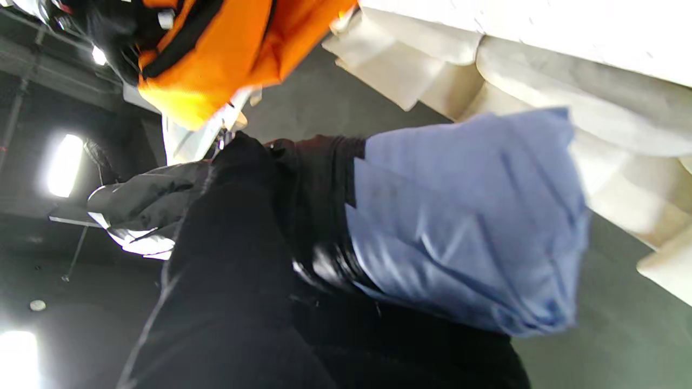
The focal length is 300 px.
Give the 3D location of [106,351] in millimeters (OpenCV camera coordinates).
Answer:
(-2067, 1288, 2586)

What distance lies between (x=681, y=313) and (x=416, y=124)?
576 mm

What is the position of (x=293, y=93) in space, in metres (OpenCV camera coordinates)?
(-0.161, -0.393, 1.024)

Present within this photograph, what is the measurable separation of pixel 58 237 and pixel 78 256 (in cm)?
28.3

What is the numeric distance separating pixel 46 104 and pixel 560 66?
158.18 inches

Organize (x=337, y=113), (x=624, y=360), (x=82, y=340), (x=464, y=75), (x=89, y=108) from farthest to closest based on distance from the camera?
(x=89, y=108)
(x=82, y=340)
(x=337, y=113)
(x=464, y=75)
(x=624, y=360)

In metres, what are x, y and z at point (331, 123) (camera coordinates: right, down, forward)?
(-0.024, -0.244, 0.875)

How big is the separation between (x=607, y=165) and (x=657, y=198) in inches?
3.33

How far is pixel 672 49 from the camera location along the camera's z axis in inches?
10.80

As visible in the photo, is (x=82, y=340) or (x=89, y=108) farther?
(x=89, y=108)

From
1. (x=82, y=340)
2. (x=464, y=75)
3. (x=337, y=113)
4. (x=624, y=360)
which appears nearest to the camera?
(x=624, y=360)

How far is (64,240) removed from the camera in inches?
112.53

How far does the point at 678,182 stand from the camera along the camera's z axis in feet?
1.469

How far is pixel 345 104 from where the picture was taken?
0.865m

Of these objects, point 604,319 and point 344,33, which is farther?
point 344,33

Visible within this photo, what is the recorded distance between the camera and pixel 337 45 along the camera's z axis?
3.118 ft

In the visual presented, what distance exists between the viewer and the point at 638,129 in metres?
0.475

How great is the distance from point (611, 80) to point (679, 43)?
0.939ft

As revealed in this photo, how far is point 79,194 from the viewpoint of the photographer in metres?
2.985

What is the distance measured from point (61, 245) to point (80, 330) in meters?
0.877

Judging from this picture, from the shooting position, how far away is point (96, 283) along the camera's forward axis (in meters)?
3.012

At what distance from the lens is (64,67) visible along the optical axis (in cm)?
277.7

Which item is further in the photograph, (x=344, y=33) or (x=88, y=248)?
(x=88, y=248)
